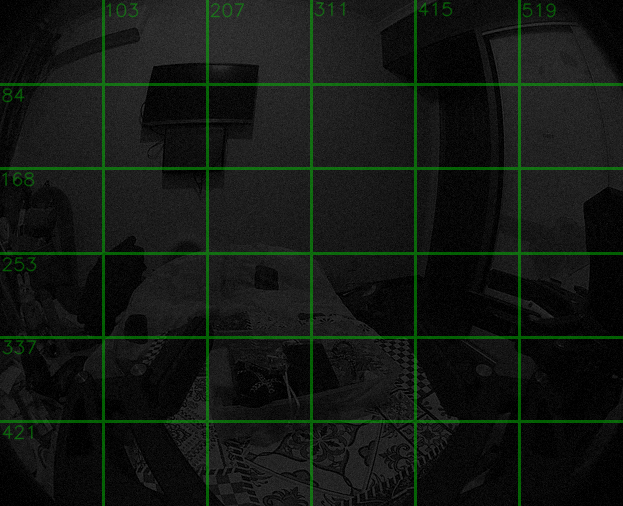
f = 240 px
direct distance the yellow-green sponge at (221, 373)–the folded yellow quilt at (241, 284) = 54.8 centimetres
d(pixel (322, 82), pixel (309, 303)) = 159.1 centimetres
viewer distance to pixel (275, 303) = 69.7 centimetres
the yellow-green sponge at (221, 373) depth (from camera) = 22.8 centimetres
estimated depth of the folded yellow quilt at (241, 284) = 75.9 centimetres
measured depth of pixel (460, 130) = 167.6 centimetres
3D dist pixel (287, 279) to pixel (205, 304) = 30.8 centimetres
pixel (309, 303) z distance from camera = 77.6 centimetres
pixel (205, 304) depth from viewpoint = 66.9 centimetres
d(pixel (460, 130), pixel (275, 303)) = 217.0 centimetres
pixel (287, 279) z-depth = 84.9 centimetres
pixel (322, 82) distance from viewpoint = 146.5 centimetres
